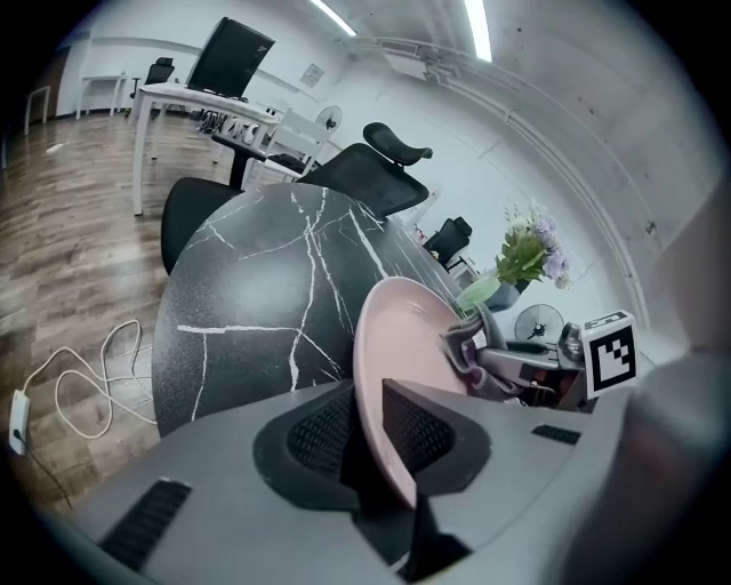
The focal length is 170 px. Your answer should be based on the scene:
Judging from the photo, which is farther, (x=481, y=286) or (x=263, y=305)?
(x=481, y=286)

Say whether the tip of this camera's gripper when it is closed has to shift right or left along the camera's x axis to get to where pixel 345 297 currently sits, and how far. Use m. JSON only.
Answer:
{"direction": "left", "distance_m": 0.027}

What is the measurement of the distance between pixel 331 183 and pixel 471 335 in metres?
0.789

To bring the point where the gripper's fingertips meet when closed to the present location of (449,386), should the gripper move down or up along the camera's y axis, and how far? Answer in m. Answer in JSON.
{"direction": "down", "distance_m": 0.045}

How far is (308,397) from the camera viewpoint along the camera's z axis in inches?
3.20

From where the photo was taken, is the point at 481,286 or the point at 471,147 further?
the point at 471,147

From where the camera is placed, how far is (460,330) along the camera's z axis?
0.201m

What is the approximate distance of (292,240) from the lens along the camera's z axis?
0.171m

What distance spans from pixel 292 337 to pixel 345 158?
930mm

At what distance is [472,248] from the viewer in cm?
240.4

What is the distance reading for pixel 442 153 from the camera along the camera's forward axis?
2.258 m

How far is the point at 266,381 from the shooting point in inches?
3.27

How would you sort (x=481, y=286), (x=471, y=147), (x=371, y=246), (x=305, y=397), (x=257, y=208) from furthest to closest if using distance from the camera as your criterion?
(x=471, y=147), (x=481, y=286), (x=371, y=246), (x=257, y=208), (x=305, y=397)

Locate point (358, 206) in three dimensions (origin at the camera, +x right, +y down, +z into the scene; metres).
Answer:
(-0.016, -0.232, 0.423)

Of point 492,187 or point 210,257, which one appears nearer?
point 210,257

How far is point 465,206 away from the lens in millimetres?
2317

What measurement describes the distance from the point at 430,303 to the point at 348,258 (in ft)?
0.387

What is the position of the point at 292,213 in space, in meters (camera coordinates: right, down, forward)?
(-0.093, -0.106, 0.203)

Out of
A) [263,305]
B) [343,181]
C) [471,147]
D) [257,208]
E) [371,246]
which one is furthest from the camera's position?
[471,147]

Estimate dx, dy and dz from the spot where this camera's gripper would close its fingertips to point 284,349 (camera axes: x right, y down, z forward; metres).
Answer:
(-0.059, -0.018, -0.008)

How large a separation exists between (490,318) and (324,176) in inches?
33.34

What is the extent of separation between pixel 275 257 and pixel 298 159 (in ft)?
5.258

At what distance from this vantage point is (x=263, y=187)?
0.194 metres

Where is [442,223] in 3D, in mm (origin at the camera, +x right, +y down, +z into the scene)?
(1273, -1158, 2545)

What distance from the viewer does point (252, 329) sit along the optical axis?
0.095m

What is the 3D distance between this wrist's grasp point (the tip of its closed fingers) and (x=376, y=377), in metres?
0.019

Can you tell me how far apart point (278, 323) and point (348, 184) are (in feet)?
2.480
